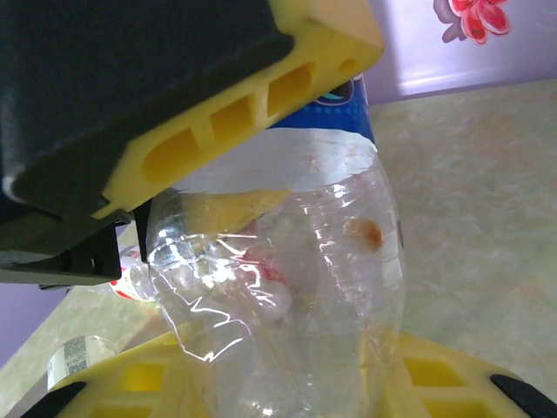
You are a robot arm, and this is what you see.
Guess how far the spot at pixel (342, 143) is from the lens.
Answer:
8.0 cm
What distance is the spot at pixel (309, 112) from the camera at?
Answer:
7.6 cm
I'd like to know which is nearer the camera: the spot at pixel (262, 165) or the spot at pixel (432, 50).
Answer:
The spot at pixel (262, 165)
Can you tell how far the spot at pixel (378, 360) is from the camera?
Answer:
6.9 cm
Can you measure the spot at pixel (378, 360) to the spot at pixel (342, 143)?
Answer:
4.8 cm
